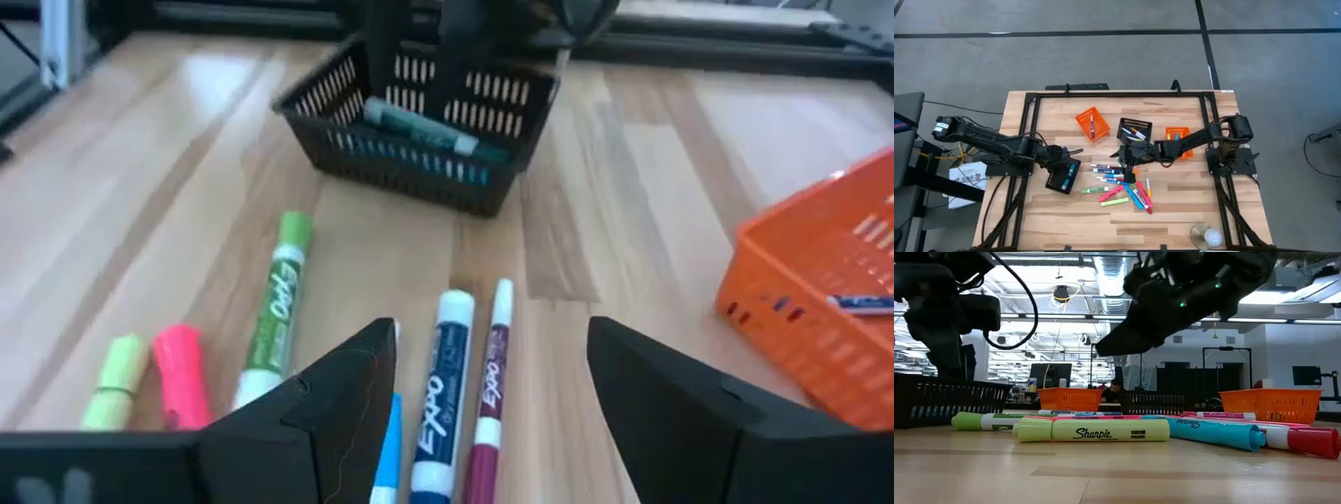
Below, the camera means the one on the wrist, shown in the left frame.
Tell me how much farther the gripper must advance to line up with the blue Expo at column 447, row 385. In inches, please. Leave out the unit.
2.6
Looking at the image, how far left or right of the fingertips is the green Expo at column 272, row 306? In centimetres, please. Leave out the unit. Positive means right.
-9.4
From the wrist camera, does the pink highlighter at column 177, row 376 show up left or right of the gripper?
left
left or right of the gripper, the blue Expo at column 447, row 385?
left
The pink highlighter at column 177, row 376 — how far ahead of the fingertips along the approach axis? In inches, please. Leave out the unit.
2.6
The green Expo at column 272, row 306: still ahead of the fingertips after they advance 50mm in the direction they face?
Yes.
